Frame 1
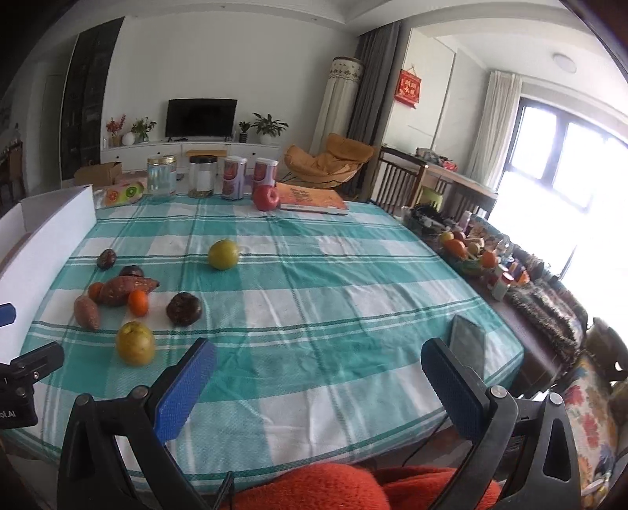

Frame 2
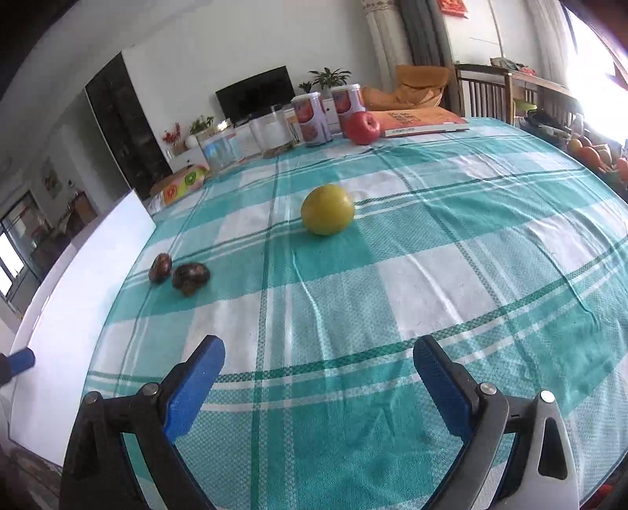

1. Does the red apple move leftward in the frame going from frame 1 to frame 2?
no
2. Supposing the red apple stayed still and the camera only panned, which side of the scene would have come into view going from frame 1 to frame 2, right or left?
left
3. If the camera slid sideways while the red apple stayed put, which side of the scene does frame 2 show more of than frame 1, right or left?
left
